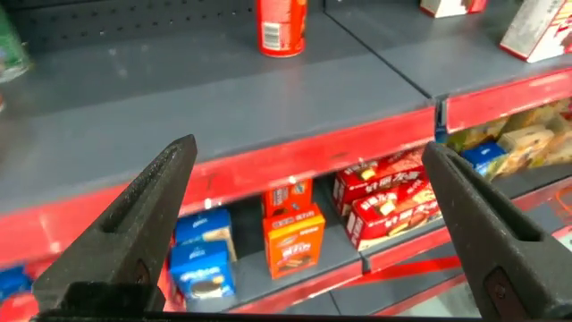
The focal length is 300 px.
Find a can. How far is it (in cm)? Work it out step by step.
Location: (273, 25)
Edges: (258, 28), (305, 28)
Span in pixels = 305 - 258 = 47 px
True span ~ 6.0 cm
Depth = focal length * true span / span in pixels = 300 * 6.0 / 47 = 38.3 cm
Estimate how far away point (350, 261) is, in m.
0.649
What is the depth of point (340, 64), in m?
0.391
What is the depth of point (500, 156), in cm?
67.5
